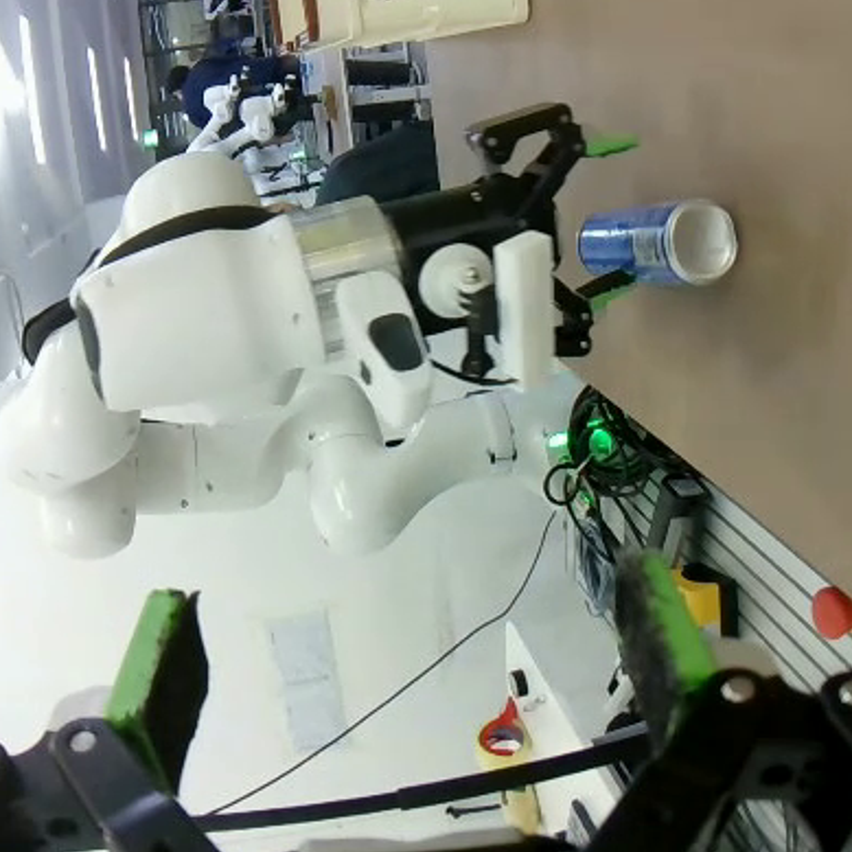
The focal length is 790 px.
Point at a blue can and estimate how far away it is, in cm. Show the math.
Location: (673, 244)
Endpoints: (658, 204), (658, 283)
Apparent size = 283 - 204 = 79 px
Real size ≈ 4.8 cm
Depth = focal length · real size / apparent size = 790 · 4.8 / 79 = 48.0 cm
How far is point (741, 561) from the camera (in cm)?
74.5
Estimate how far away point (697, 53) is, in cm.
44.5
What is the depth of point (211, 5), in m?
5.692
